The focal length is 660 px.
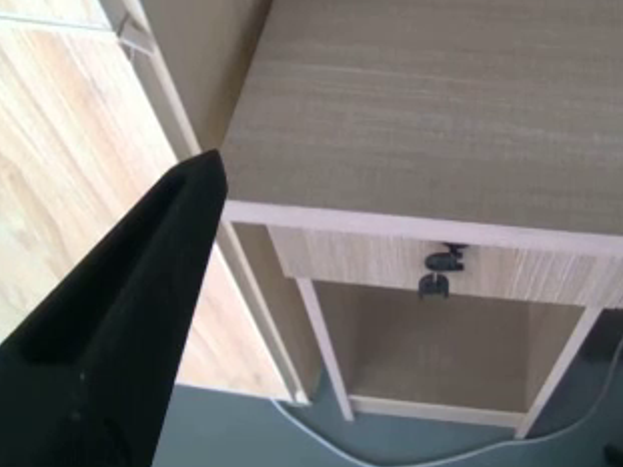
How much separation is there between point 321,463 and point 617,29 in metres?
0.765

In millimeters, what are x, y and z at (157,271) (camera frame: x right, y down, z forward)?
(-22, 5, 101)

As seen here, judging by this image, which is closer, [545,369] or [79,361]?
[79,361]

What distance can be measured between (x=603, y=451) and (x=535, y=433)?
0.104 meters

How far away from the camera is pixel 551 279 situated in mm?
504

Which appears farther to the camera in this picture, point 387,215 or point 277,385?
point 277,385

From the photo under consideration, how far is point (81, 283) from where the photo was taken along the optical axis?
97 millimetres

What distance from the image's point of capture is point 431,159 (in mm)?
454

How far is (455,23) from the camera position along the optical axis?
1.712 ft

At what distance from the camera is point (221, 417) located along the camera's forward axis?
3.559 feet

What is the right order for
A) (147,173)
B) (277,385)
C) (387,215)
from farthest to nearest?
(277,385) > (147,173) > (387,215)

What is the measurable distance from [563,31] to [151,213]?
481mm

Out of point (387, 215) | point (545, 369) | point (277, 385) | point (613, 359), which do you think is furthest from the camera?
point (613, 359)

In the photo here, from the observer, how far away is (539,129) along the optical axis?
458mm

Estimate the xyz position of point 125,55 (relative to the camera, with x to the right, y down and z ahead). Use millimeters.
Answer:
(-108, -105, 410)

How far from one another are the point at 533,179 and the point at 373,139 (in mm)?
115

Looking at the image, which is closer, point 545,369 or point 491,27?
point 491,27

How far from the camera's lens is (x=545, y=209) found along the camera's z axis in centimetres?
42.3

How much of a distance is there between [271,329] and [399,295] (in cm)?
29.4

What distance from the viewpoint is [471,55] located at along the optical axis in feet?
1.644

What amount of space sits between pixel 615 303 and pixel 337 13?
1.080 ft

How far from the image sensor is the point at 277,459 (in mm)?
1041

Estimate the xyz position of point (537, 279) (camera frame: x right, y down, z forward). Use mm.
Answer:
(176, 37, 508)
